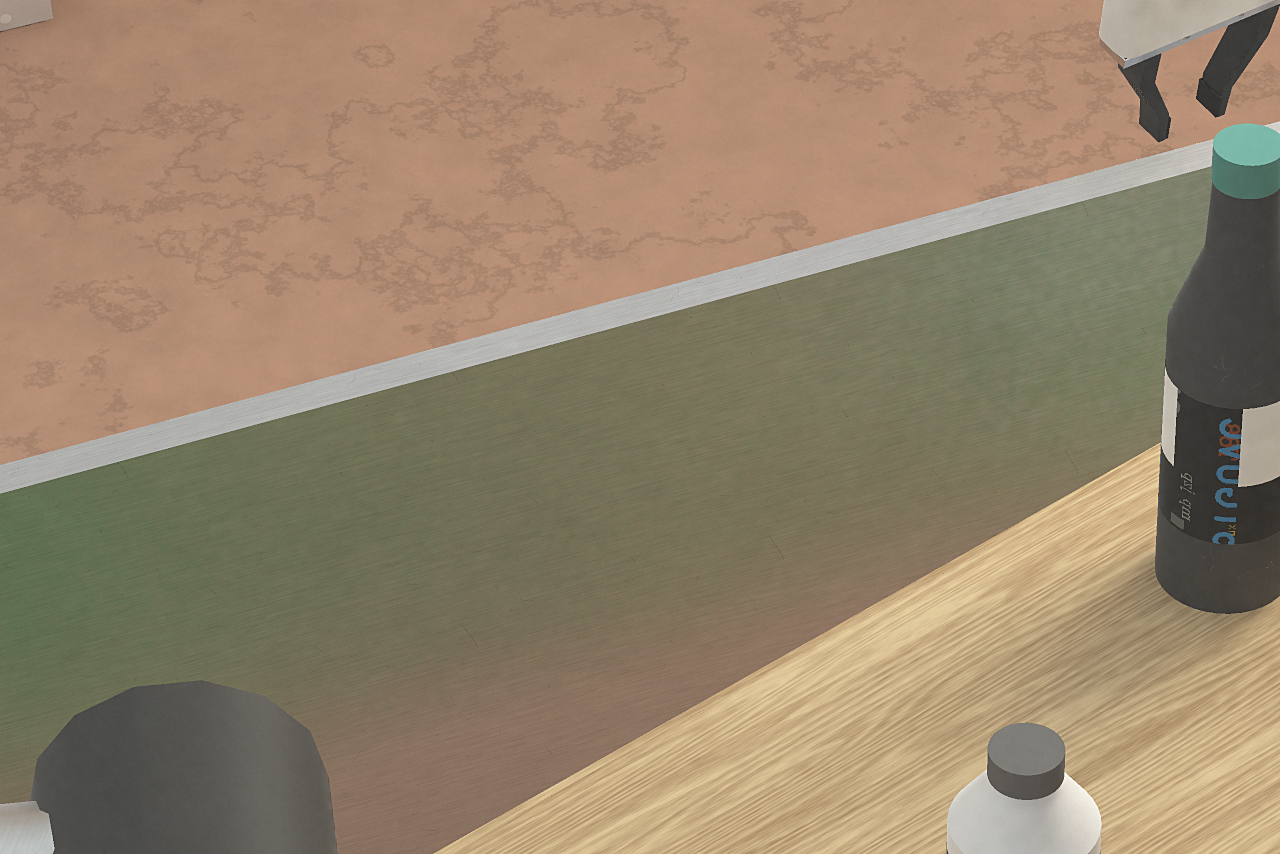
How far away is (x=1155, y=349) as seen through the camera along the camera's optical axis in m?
2.411

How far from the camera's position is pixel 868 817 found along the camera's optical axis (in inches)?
78.75

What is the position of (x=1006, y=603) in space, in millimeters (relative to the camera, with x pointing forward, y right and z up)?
(2104, 161, -78)

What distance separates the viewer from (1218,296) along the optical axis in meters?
2.001

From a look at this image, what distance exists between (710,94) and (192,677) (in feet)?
6.263

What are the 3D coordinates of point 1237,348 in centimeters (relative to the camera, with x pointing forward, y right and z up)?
(200.5, 25.1, 3.3)

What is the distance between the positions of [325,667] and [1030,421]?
38.0 cm

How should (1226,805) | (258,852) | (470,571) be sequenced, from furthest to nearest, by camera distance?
(470,571) > (1226,805) > (258,852)

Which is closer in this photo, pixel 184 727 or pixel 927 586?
pixel 184 727

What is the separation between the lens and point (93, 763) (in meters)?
1.527

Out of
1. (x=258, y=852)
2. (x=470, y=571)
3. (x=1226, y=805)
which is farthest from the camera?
(x=470, y=571)

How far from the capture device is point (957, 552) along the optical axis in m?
2.442

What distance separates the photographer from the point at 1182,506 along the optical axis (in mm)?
2068

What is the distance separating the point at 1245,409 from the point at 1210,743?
0.469 feet

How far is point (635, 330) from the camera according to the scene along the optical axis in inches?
89.37

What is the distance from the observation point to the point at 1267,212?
6.493 feet

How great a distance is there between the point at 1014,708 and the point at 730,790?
0.132 metres

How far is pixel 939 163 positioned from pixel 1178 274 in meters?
1.666

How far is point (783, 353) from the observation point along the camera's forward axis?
91.15 inches

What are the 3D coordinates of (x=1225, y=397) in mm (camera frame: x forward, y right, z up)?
(2020, 248, 12)

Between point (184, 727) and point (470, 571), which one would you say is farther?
point (470, 571)

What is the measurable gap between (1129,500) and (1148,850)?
0.227 meters
